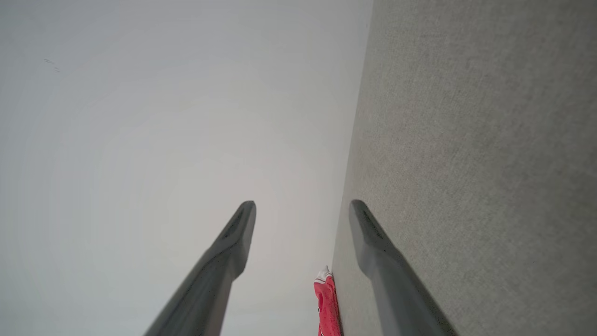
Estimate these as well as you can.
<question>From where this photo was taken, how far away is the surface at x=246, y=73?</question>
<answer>50.0 cm</answer>
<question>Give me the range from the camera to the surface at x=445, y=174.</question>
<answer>17.4 cm</answer>
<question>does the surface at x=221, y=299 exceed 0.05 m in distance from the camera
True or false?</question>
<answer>True</answer>
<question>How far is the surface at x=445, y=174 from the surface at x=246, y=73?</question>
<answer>44.7 cm</answer>
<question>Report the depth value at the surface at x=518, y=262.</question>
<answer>12.3 cm</answer>
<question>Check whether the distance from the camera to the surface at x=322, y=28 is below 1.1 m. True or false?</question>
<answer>True</answer>
